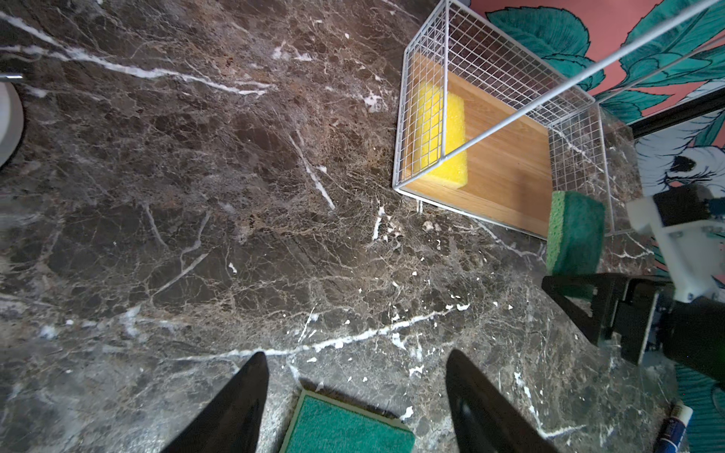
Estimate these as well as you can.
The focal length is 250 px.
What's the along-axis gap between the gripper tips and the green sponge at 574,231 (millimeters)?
Still 193 millimeters.
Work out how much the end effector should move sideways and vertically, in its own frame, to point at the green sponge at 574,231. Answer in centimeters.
Move 25.3 centimeters to the right and 5.6 centimeters down.
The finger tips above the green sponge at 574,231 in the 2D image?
No.
